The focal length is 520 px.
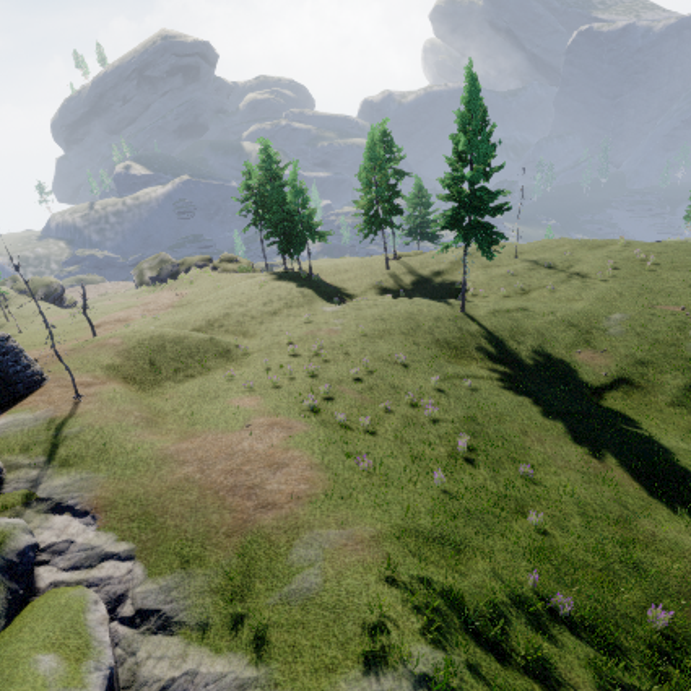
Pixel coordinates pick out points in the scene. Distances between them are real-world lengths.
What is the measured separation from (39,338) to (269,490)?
3630cm

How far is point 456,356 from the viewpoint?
3362 centimetres

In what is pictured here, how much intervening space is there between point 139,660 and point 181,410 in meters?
14.1

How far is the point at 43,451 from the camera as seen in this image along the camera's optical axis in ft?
69.6

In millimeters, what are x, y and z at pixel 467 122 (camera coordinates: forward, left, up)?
(33131, -7011, 13088)

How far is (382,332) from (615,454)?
15.5 meters

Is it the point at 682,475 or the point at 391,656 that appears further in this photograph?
the point at 682,475

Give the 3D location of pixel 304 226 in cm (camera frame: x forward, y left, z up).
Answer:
(5096, 417, 1124)

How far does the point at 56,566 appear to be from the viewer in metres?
16.0

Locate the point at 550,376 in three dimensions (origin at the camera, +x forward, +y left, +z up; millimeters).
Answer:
(31543, -11608, -1932)

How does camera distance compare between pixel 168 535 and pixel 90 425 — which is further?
pixel 90 425

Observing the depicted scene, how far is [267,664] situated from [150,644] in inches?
154

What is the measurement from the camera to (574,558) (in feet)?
60.0

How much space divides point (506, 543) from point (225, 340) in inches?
907

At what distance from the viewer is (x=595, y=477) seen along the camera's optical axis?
2325 centimetres

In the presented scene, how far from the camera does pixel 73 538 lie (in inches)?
669

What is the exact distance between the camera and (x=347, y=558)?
48.4 ft

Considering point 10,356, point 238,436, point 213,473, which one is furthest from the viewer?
point 10,356

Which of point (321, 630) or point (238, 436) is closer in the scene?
point (321, 630)

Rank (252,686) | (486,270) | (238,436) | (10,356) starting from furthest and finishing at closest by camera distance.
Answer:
(486,270) > (10,356) > (238,436) > (252,686)

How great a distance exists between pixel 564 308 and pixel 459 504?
2423 centimetres

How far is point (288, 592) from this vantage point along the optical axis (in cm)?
1412

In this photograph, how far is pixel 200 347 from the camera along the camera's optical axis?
3301 centimetres
